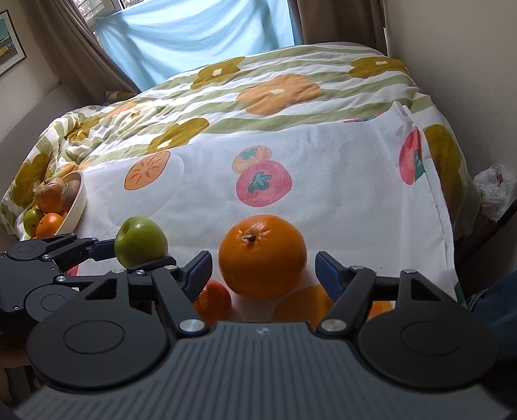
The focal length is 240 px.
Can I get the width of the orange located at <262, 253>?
5.2 cm

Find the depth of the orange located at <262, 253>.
12.8 cm

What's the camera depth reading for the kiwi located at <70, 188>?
29.8 cm

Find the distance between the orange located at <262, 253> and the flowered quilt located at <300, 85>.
75.9 cm

